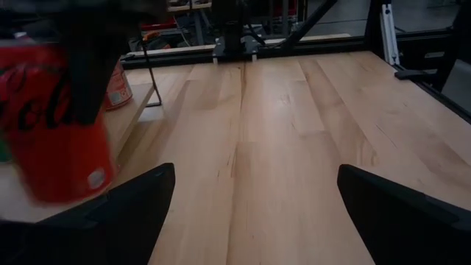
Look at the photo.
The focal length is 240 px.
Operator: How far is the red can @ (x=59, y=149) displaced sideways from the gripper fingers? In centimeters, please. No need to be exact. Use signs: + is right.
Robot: -14
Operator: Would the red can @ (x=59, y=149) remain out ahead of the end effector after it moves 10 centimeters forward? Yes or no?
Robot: No.
